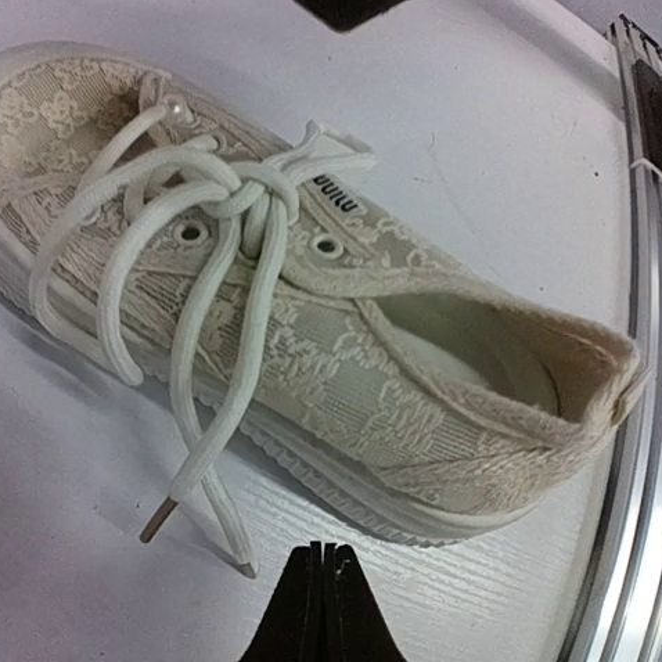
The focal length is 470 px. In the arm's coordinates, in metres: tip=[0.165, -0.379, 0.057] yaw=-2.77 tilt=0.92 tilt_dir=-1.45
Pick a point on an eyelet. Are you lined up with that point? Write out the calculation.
Eyelet: pixel (190, 233)
Going straight down, the gripper lands at: (276, 547)
Offset right in the image ≈ -0.037 m
Offset up in the image ≈ 0.074 m
Image right, in the arm's axes = (cos(yaw), sin(yaw)) = (cos(-2.77), sin(-2.77)) = (-0.932, -0.363)
Image up, in the arm's axes = (-sin(yaw), cos(yaw)) = (0.363, -0.932)
Move = offset right * image right + offset up * image up = -0.037 * (-0.932, -0.363) + 0.074 * (0.363, -0.932) = (0.061, -0.056) m
New position = tip + move = (0.165, -0.379) + (0.061, -0.056) = (0.226, -0.435) m
Distance to move = sqrt(0.061^2 + (-0.056)^2) = 0.083 m
Lined up (within 0.02 m)? 0.083 >= 0.02, so no
